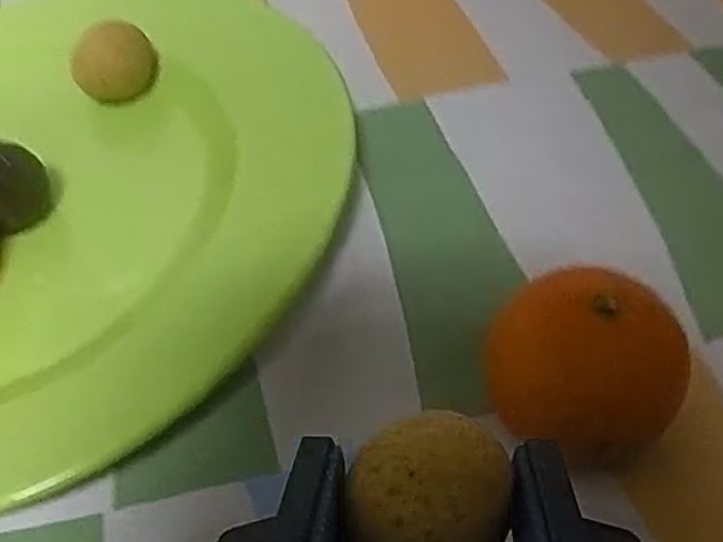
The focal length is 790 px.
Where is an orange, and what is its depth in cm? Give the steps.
Location: (589, 364)
Edges: (496, 315), (677, 412)
Apparent span = √((677 - 496)² + (412 - 315)²) = 205 px
True span ≈ 4.0 cm
Depth = focal length × true span / apparent span = 790 × 4.0 / 205 = 15.4 cm
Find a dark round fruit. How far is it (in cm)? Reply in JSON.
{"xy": [1, 179], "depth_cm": 19.3}
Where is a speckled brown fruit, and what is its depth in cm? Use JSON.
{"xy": [424, 515], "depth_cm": 10.5}
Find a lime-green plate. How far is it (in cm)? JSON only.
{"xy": [195, 214], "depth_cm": 20.7}
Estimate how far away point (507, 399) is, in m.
0.149
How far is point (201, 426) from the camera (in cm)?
16.8
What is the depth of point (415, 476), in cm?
10.7
